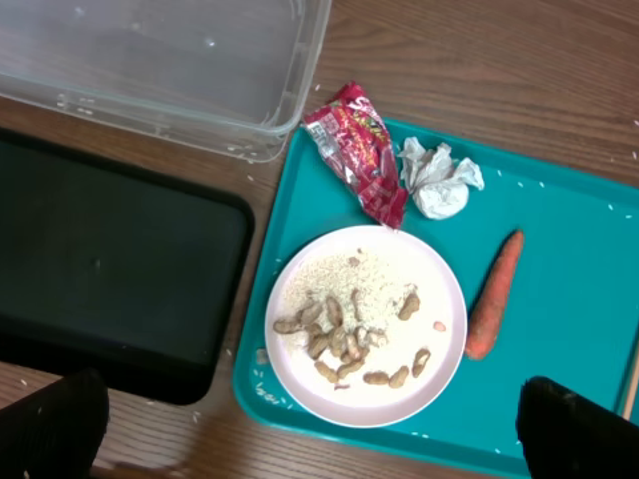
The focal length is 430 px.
1. Looking at the wrist camera feed, what's the up/down separation between the plate at (390,406) and the gripper's pointing line (cm)? Use a full sentence.
Measured in the wrist cam image, the plate at (390,406)'s vertical distance from the end effector's aim line is 24.7 cm down.
2. In this picture, how far from the camera is the plate at (390,406) (cm)? Tell me briefly.
The plate at (390,406) sits 40.7 cm from the camera.
3. Is the gap between the fingertips and the carrot smaller than 60 cm? Yes or no?
Yes
4. What distance separates the red wrapper from the camera (cm)? Use a full sentence.
The red wrapper appears at a camera distance of 38.4 cm.
5. How far should the end effector advance along its axis to be level with the black tray at (75,248) (cm)? Use a full sentence.
Along the tool axis, the black tray at (75,248) sits beyond the tool tip by 28.0 cm.
6. In this picture, the plate at (390,406) is left of the gripper or right? Use a full sentence.
To center on the plate at (390,406), the arm must translate right.
7. How far is the teal tray at (601,226) in front of your fingers, counting only the gripper's forward direction (cm)? Use a full sentence.
Counting only the direction the gripper points, the teal tray at (601,226) is ahead of the jaw tips by 32.3 cm.
